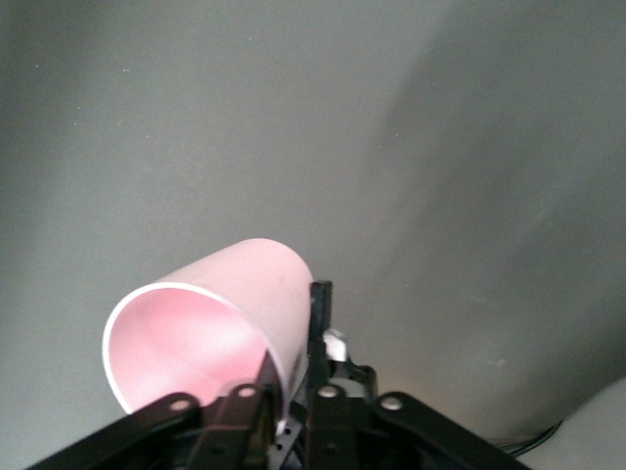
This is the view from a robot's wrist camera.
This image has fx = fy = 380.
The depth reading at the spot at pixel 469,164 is 518 millimetres.
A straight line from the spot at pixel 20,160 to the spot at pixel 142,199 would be 169 millimetres long.
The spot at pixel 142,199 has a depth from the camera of 541 millimetres.
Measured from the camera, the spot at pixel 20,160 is 517 millimetres away.
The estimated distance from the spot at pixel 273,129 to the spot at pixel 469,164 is 272 millimetres.
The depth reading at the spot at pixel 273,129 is 501 millimetres.
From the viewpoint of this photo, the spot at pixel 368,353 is 660 millimetres away.
